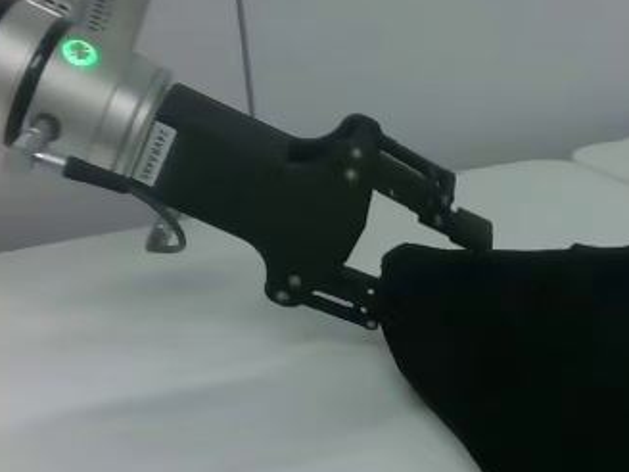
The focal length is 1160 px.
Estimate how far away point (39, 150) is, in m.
0.456
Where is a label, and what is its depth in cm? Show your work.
Position in the image: (162, 137)
Opposite edges: (143, 183), (166, 124)
Apparent size = sqrt((166 - 143)**2 + (183 - 124)**2) = 63 px
Actual size ~ 2.6 cm
Distance = focal length * actual size / apparent size = 1160 * 2.6 / 63 = 47.9 cm
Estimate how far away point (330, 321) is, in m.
0.567
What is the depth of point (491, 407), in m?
0.460
